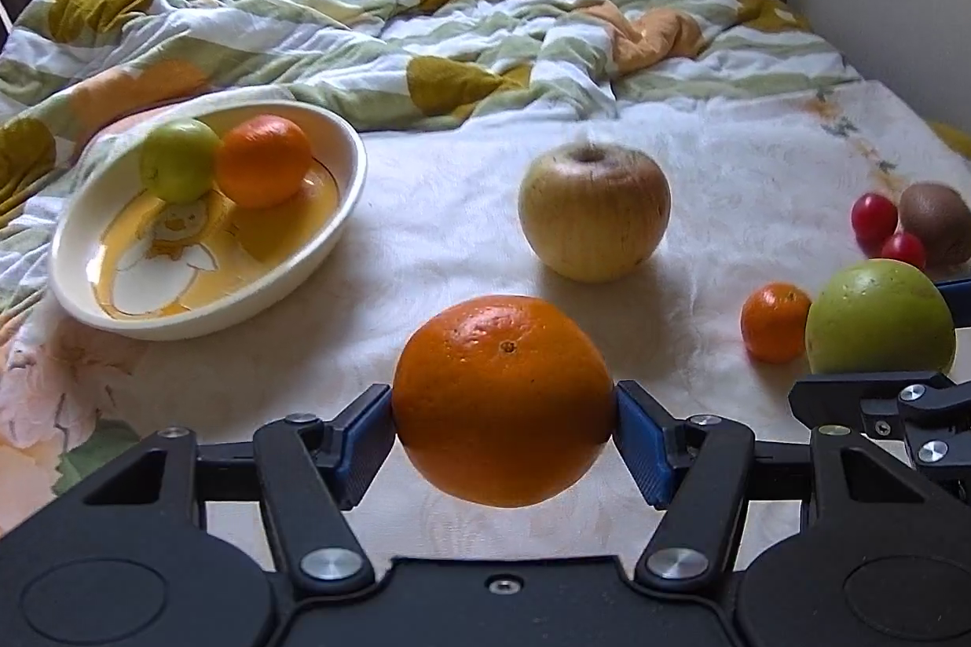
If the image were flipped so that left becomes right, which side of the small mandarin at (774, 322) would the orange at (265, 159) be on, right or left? Right.
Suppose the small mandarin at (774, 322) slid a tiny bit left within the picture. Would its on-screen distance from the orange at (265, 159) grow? No.
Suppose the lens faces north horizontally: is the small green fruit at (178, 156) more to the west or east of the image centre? West.
